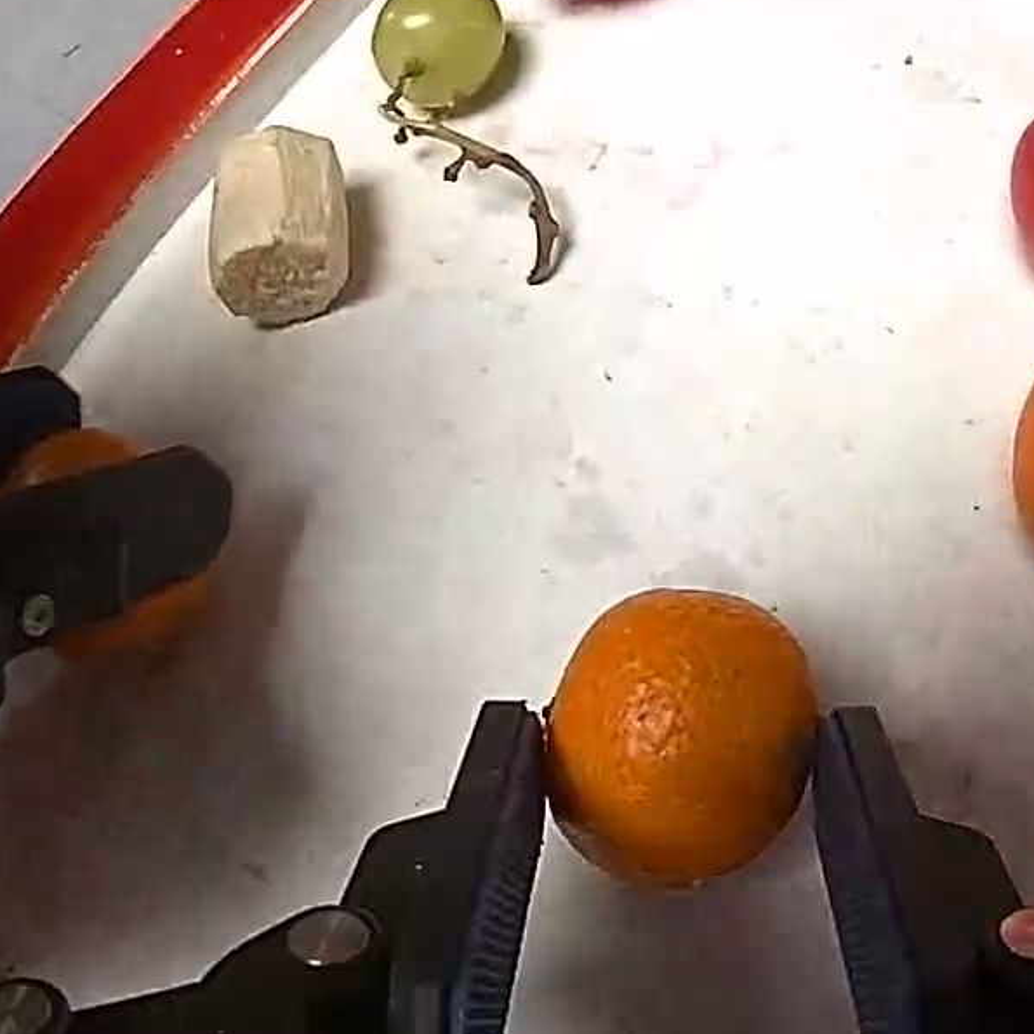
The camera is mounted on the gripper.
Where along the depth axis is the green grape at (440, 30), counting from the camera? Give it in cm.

18.5

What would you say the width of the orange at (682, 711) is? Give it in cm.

3.0

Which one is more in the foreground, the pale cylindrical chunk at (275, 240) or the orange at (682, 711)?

orange

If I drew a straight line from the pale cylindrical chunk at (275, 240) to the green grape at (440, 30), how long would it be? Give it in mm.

53

